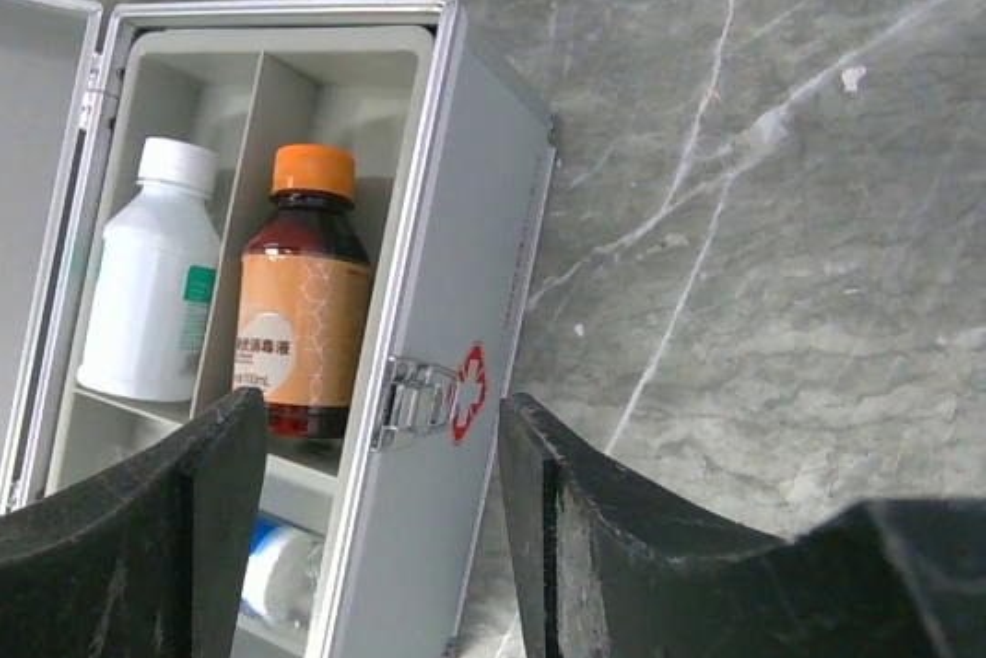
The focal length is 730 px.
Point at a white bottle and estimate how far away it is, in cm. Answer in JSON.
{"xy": [152, 297], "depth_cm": 27.0}
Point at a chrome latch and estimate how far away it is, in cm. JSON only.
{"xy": [422, 389], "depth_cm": 23.7}
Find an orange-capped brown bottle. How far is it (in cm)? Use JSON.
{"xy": [305, 266], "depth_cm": 23.5}
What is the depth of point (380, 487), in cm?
23.3
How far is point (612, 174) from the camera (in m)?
0.311
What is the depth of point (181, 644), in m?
0.098
